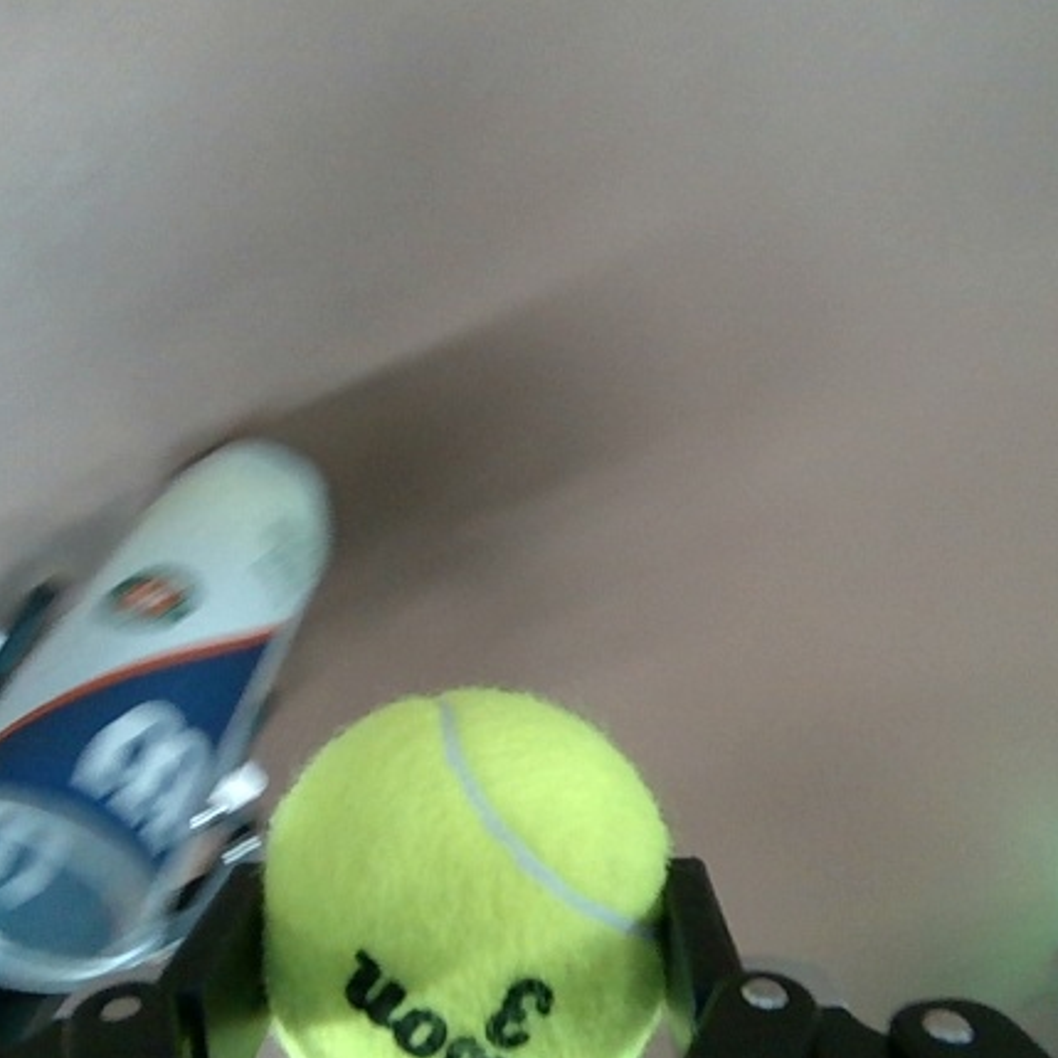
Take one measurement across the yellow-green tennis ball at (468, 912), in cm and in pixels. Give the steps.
Actual size ~ 5.5 cm
Edges: (265, 912), (659, 912)
Size in the image = 659 - 265 = 394 px
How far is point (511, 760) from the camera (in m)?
0.13
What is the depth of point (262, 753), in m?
0.52
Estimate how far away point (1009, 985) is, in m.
0.64
